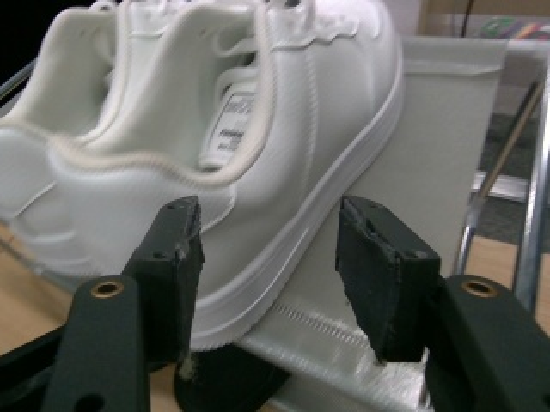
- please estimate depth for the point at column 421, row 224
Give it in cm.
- 20.4 cm
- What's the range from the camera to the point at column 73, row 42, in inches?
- 8.2 in
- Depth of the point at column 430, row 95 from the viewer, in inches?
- 10.4 in
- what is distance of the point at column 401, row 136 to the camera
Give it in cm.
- 24.6 cm
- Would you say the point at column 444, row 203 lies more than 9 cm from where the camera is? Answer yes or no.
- Yes
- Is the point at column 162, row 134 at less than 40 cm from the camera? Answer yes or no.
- Yes
